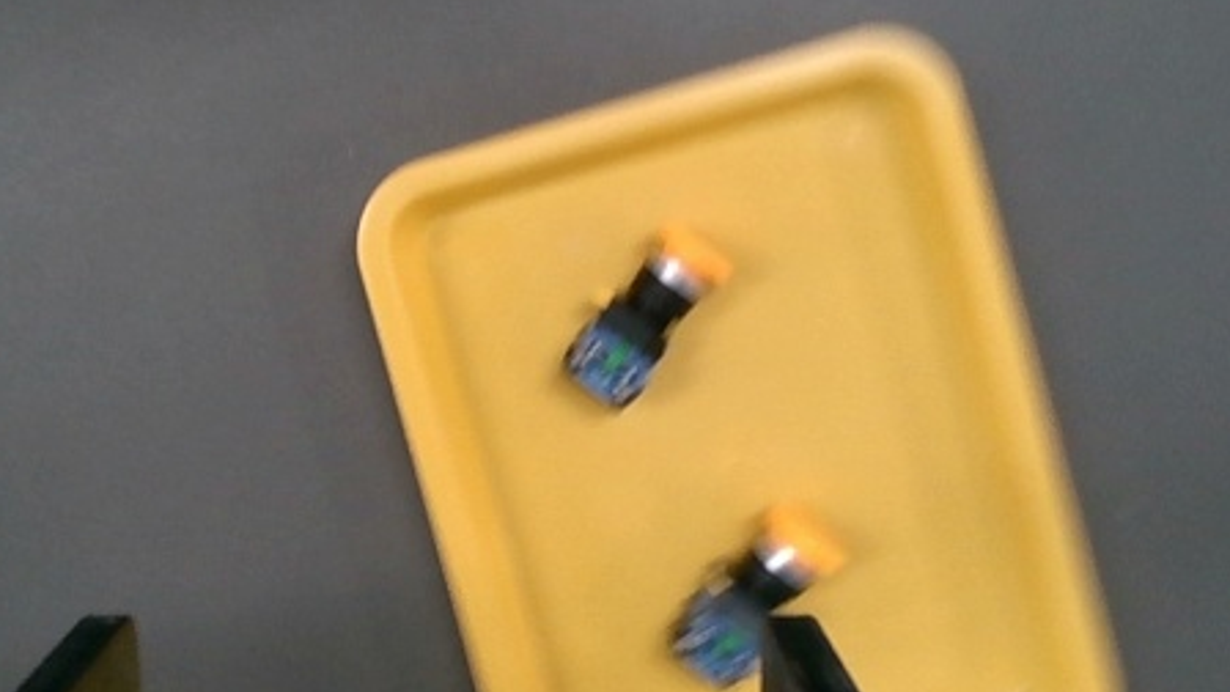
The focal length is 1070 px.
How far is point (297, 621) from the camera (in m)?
0.508
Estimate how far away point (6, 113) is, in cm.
50.4
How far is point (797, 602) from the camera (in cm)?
49.0
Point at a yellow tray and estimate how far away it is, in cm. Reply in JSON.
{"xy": [855, 383], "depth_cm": 48.3}
